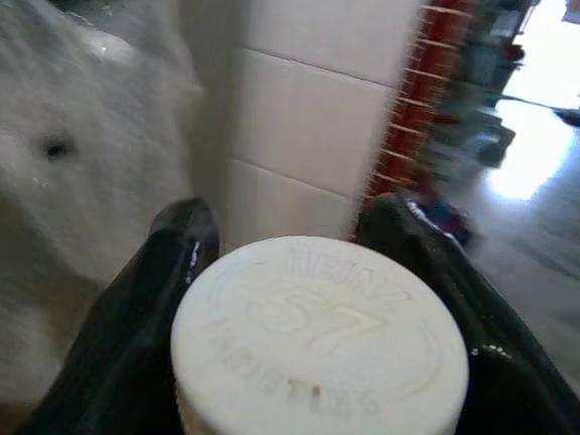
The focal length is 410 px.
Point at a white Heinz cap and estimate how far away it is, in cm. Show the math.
Location: (305, 334)
Edge pixels: (172, 335), (460, 335)
Span in the image = 460 - 172 = 288 px
Physical span ≈ 4.1 cm
Depth = focal length × physical span / span in the image = 410 × 4.1 / 288 = 5.8 cm
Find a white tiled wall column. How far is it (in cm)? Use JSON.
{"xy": [332, 19], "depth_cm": 68.8}
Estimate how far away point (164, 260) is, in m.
0.07
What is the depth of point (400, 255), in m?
0.08
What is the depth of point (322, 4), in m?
0.69
